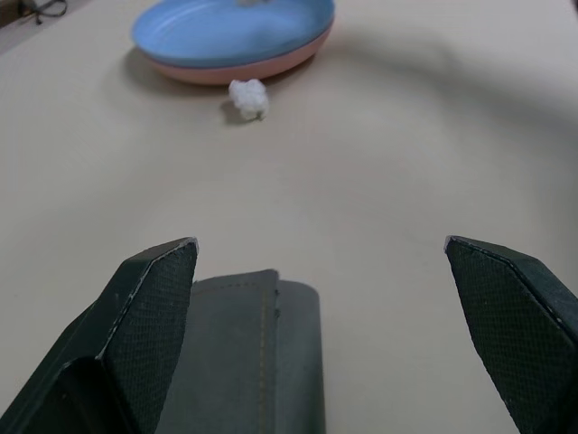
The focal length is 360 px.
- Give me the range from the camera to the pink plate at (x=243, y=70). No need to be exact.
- around 281 millimetres
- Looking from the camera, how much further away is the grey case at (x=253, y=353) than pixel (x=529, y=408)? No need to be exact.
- around 63 millimetres
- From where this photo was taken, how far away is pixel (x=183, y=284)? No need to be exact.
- around 89 millimetres
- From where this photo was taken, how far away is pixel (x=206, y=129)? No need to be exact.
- around 270 millimetres
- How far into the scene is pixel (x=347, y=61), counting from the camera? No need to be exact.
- around 321 millimetres
